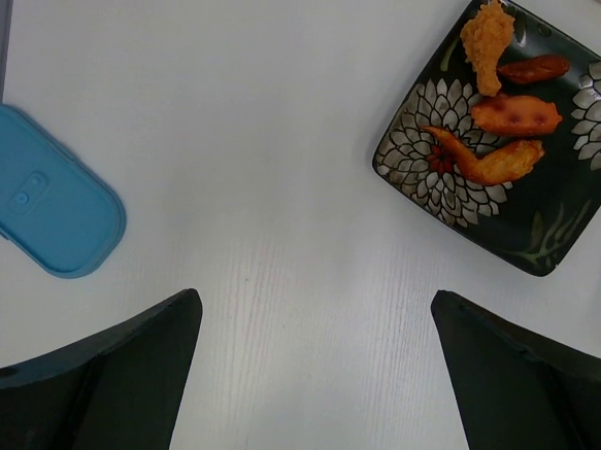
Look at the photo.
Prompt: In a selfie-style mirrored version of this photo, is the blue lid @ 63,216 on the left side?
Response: No

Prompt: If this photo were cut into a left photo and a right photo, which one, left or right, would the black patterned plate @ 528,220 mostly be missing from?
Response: Left

